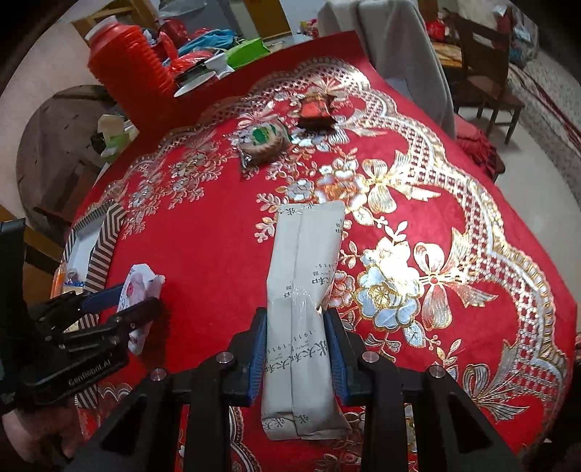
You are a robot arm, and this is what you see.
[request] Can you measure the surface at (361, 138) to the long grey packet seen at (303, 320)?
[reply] 21.6 cm
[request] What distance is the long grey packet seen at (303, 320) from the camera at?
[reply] 10.3 cm
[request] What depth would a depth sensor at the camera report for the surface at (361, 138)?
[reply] 22.1 cm
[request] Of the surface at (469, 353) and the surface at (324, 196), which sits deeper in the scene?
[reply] the surface at (324, 196)
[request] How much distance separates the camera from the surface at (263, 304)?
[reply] 17.3 cm
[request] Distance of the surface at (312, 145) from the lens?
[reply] 23.5 cm
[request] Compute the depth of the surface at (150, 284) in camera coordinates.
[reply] 16.6 cm
